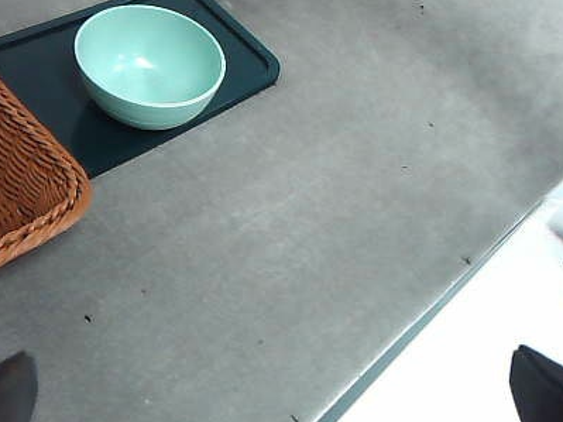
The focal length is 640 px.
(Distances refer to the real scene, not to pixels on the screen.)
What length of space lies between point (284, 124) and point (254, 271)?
0.167m

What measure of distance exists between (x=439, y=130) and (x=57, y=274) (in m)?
0.398

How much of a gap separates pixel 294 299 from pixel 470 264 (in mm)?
171

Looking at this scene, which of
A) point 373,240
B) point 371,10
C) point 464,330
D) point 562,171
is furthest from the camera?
point 371,10

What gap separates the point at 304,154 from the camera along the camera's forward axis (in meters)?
0.585

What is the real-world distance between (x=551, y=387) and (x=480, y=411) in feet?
1.319

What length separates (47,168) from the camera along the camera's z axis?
438mm

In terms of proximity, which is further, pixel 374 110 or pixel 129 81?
pixel 374 110

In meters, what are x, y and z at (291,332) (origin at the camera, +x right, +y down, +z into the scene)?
(0.007, 0.090, 0.475)

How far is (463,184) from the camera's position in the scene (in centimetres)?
61.7

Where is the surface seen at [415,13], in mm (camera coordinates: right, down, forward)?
(159, -235, 766)

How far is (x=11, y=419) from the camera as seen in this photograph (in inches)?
4.38

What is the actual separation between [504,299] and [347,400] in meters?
0.175

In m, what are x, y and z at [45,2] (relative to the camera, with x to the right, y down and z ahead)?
(-0.225, -0.200, 0.614)

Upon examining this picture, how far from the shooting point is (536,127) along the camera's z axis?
699mm

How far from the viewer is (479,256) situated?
1.865ft

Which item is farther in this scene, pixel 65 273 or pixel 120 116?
pixel 120 116

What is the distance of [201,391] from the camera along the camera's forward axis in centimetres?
43.1

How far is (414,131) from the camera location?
0.643 metres

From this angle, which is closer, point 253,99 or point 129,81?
point 129,81

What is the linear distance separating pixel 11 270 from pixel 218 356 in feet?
0.510

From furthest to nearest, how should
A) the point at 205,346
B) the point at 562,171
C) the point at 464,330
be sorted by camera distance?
the point at 562,171 → the point at 464,330 → the point at 205,346

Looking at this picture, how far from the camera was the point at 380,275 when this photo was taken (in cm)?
52.7
